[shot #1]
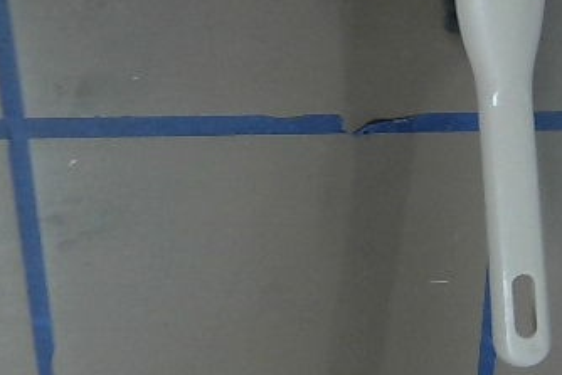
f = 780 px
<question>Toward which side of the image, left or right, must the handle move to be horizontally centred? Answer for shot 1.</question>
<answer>left</answer>
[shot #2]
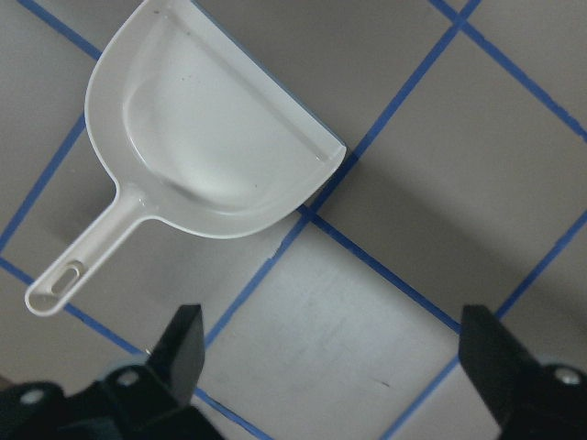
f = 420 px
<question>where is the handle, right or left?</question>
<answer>left</answer>
